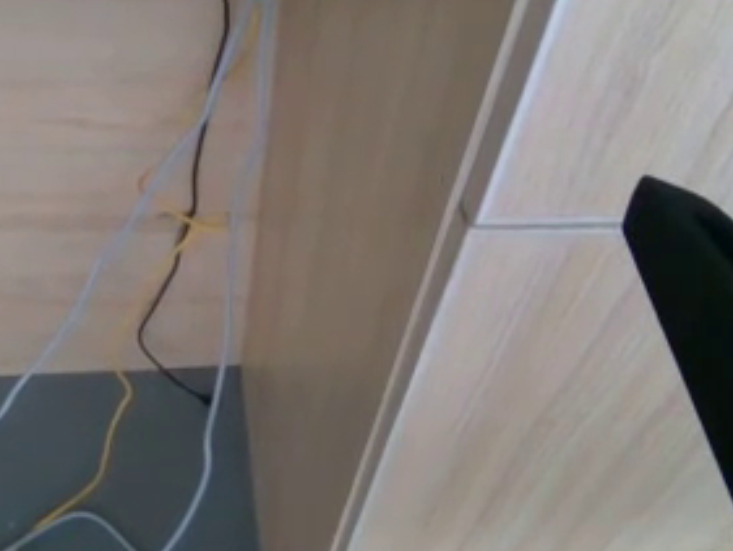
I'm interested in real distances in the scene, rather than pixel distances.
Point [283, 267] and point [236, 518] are 16.6in apart.
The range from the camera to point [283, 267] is 32.9in.
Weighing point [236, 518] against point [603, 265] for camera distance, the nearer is point [603, 265].
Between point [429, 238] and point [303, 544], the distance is 17.6in.
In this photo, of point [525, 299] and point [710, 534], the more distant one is point [710, 534].
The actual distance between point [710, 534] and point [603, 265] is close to 15.0in.
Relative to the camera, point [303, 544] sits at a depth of 31.3in.
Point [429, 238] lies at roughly 17.5in from the camera.
